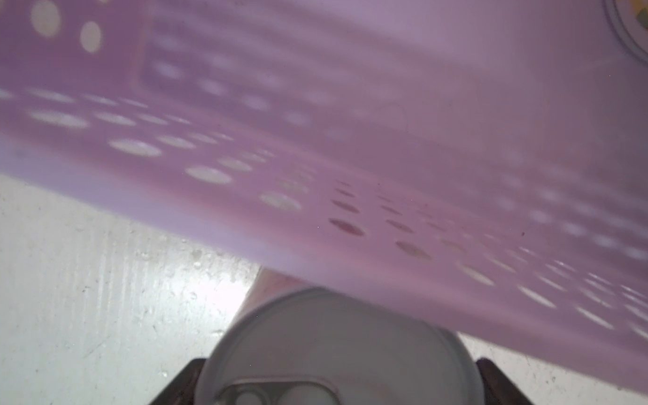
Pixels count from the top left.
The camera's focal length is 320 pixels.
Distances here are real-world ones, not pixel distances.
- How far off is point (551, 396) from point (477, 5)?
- Around 17cm
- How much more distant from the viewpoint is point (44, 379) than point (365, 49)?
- Around 3cm
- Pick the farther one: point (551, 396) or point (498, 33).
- Point (551, 396)
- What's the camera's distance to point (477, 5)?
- Around 12cm
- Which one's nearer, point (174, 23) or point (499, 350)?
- Point (174, 23)
